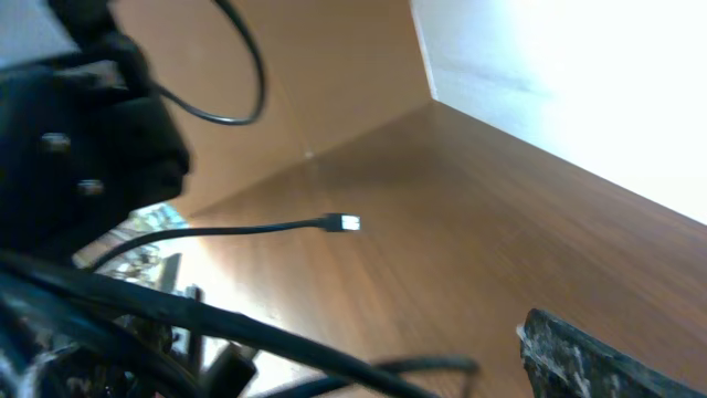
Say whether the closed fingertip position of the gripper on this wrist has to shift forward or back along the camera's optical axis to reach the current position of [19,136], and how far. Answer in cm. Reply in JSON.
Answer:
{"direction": "forward", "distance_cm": 2.4}

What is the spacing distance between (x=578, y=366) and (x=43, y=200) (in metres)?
0.166

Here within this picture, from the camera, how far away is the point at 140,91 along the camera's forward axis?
15.1cm

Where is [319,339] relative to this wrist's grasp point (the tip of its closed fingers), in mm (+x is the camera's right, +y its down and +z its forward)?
(-46, 177, 438)

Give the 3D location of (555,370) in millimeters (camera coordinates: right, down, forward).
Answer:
(47, 40, 82)

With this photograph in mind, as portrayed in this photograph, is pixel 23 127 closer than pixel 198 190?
Yes

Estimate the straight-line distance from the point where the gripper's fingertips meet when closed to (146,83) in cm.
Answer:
13.3

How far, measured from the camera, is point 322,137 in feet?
3.404

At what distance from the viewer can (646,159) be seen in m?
0.510

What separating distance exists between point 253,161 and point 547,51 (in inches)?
29.37

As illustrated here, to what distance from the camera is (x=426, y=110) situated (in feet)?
3.471

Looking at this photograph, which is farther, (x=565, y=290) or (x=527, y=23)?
(x=527, y=23)

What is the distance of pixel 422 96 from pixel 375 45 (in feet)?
0.710

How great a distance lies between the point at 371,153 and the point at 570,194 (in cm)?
48.9

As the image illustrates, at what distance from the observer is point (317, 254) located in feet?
2.275

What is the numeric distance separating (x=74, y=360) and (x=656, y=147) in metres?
0.642

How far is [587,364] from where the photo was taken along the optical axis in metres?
0.071

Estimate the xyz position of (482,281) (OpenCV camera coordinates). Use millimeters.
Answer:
(191, 122, 519)

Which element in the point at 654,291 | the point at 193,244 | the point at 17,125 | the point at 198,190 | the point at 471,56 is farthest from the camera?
the point at 198,190

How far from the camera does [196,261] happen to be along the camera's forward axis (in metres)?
0.819

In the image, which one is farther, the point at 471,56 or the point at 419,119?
the point at 419,119

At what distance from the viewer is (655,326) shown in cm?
39.5

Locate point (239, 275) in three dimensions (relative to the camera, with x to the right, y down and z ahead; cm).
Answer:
(-22.5, 15.8, 72.3)

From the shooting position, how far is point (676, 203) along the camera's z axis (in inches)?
19.56

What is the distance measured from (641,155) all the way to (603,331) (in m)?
0.274

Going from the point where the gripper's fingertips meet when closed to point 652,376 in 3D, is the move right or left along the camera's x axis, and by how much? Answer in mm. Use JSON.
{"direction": "right", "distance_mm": 53}

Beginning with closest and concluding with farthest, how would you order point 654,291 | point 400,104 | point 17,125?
point 17,125, point 654,291, point 400,104
